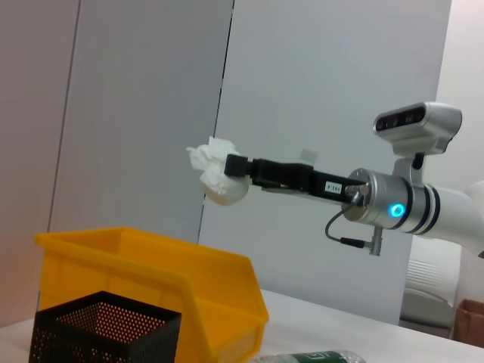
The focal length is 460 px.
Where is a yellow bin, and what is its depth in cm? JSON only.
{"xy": [202, 283], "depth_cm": 53.6}
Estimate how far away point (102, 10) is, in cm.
59.3
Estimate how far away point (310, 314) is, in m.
0.747
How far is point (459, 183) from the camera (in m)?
2.401
